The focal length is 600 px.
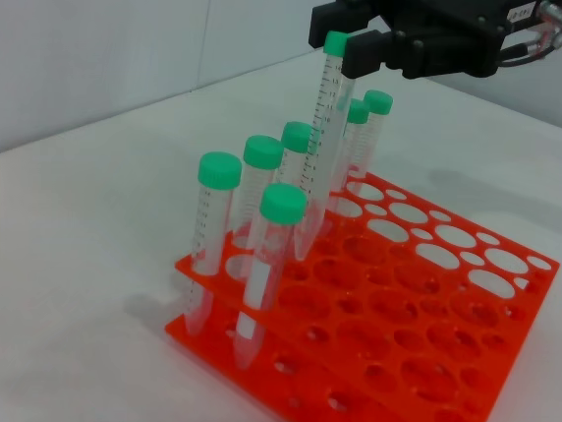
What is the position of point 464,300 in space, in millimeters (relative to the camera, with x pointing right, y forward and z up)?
(109, 361, -54)

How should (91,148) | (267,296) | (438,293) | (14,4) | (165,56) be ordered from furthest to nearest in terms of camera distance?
(165,56)
(91,148)
(14,4)
(438,293)
(267,296)

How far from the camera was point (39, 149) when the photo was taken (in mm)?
491

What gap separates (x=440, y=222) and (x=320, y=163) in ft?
0.468

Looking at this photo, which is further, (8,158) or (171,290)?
(8,158)

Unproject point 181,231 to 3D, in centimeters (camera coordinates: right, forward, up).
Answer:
(-7.3, 43.8, -1.5)

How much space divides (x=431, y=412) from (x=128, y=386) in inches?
5.99

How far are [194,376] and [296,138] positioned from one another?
0.471 ft

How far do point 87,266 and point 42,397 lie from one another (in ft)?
0.344

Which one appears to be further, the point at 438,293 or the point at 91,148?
the point at 91,148

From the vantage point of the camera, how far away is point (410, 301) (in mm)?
340

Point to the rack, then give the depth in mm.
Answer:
[411, 350], 306 mm

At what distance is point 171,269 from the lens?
39.9 cm

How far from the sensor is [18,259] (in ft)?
1.230

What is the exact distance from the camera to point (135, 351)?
1.091 feet

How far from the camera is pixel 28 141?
49.9cm

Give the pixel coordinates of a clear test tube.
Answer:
[320, 135]

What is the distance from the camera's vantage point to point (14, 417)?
28.2 centimetres

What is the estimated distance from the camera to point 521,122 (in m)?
0.845
